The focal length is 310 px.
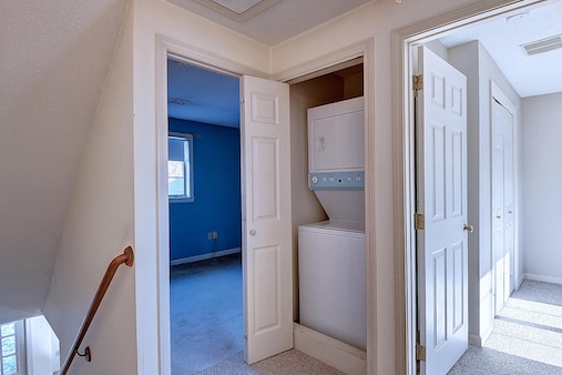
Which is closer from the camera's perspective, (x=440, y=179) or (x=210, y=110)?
(x=440, y=179)

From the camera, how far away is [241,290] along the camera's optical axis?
161 inches

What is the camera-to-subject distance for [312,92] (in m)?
2.74

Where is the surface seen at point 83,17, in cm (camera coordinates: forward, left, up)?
(177, 107, 93)

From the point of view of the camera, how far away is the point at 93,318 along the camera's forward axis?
2331 millimetres

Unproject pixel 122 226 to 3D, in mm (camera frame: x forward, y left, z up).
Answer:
(1897, 915, -228)

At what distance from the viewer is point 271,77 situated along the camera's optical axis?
2.47m

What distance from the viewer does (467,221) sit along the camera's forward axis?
2.27m

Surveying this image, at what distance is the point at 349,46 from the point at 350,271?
151 centimetres

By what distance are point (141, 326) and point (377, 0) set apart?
2.28m

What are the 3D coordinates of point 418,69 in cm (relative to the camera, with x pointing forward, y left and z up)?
(175, -82, 70)

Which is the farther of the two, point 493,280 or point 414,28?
point 493,280

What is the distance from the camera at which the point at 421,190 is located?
5.66ft

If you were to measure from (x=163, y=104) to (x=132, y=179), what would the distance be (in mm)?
468

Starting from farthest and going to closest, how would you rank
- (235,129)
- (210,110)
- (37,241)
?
(235,129) → (210,110) → (37,241)

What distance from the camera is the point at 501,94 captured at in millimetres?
2864

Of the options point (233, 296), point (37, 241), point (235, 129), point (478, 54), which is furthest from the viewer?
point (235, 129)

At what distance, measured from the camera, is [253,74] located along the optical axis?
2.37 meters

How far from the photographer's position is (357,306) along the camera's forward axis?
2.13m

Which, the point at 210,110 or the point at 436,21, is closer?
the point at 436,21

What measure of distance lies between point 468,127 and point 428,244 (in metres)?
1.20

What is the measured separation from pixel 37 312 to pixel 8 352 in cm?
168

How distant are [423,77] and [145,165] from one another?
1.67 metres
